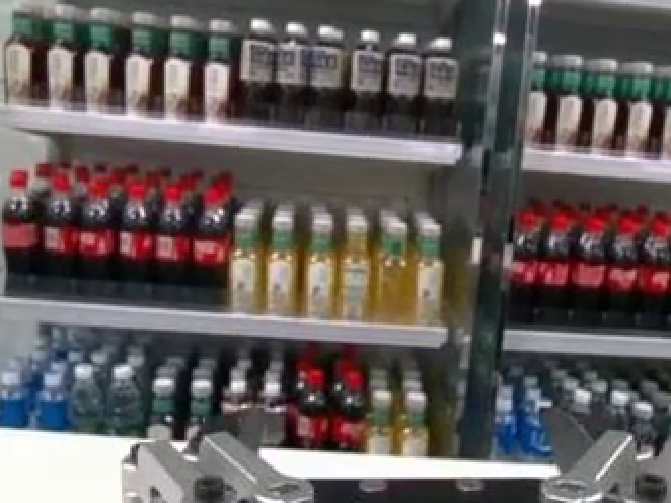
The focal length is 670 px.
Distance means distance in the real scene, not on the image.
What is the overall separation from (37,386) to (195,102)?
0.65 metres

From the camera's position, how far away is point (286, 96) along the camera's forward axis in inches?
51.71

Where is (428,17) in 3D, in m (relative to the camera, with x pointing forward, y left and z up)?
(1.503, -0.212, 0.527)

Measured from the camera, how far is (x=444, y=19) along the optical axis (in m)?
1.47

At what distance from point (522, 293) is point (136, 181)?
0.82 m

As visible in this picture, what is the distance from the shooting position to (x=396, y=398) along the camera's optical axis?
4.698 feet

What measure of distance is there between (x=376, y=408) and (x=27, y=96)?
2.976ft

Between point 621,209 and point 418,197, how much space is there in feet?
1.64

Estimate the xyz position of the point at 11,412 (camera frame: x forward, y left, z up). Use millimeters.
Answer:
(1317, 626, -312)

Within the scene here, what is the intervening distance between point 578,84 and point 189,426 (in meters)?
1.04

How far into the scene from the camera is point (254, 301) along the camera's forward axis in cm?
132.5

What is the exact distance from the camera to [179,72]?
1.29m

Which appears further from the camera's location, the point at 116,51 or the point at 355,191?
the point at 355,191

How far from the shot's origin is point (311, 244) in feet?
4.38

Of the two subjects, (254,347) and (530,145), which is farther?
(254,347)

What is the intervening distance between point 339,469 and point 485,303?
2.353 ft

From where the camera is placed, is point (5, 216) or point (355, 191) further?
point (355, 191)

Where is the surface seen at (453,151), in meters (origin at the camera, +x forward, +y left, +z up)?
(1.293, -0.230, 0.194)

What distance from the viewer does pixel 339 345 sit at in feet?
4.94

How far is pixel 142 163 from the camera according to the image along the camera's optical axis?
1.58 m

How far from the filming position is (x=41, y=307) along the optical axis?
128.2 centimetres
